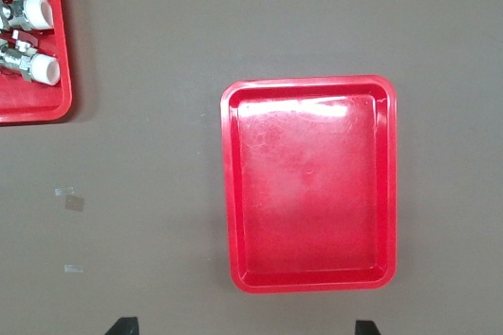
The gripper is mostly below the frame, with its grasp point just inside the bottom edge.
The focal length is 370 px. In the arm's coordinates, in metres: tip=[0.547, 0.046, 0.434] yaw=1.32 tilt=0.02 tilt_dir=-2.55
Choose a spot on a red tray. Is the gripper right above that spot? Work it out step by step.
Red tray: pixel (309, 193)
Spot straight below the gripper: (269, 203)
Error right in the picture: about 0.065 m
Error up in the picture: about 0.016 m
Picture right, in the arm's axes = (cos(yaw), sin(yaw)) = (cos(1.32), sin(1.32)) = (0.248, 0.969)
Picture up, in the arm's axes = (-sin(yaw), cos(yaw)) = (-0.969, 0.248)
Move = error right * picture right + error up * picture up = 0.065 * (0.248, 0.969) + 0.016 * (-0.969, 0.248) = (0.001, 0.067) m
Goal = tip + move = (0.547, 0.046) + (0.001, 0.067) = (0.548, 0.113) m
Length of the move = sqrt(0.001^2 + 0.067^2) = 0.067 m
Lined up (within 0.02 m)? 0.067 >= 0.02, so no
